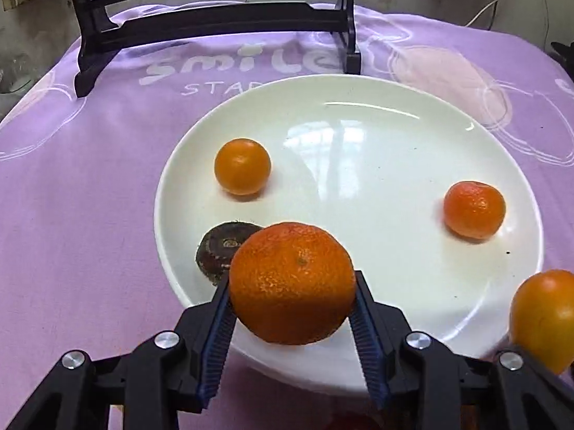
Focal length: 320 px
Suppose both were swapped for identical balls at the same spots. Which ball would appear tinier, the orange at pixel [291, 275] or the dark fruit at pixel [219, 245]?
the dark fruit

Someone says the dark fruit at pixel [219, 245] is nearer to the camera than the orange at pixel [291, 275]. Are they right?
no

